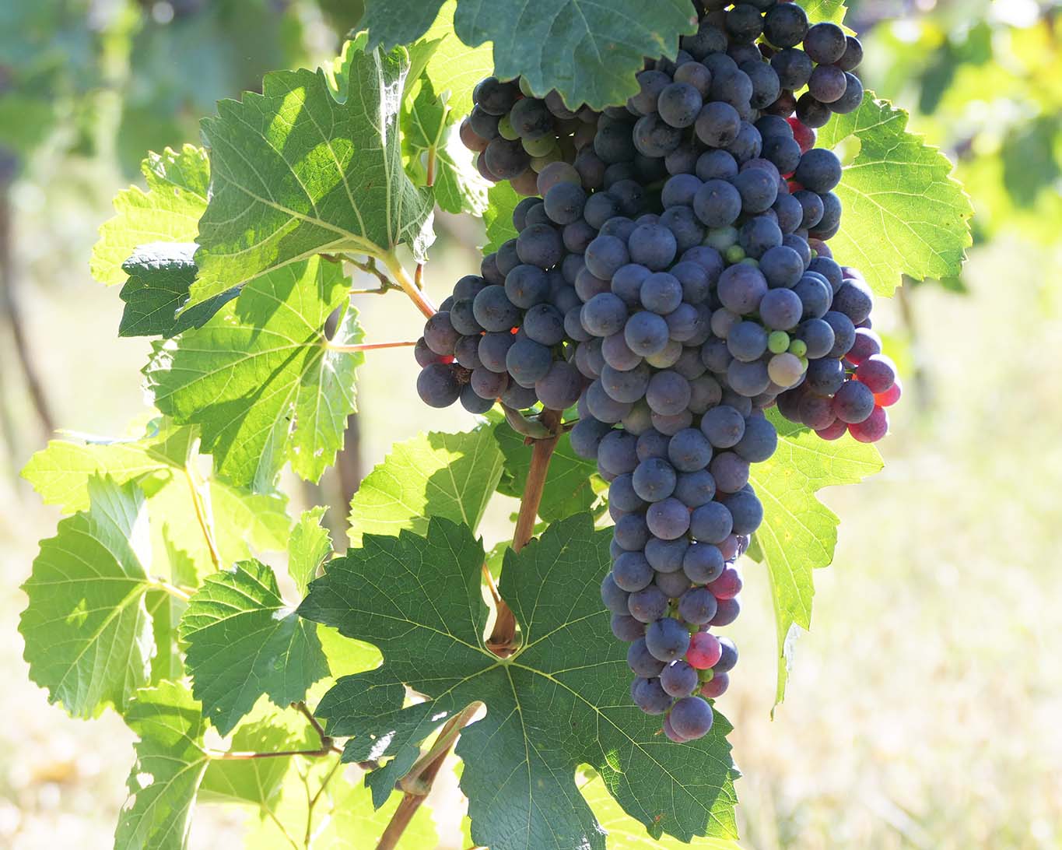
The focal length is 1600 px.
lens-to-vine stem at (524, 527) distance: 52 centimeters.
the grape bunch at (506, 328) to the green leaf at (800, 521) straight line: 12 centimeters.
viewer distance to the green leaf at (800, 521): 50 centimeters.
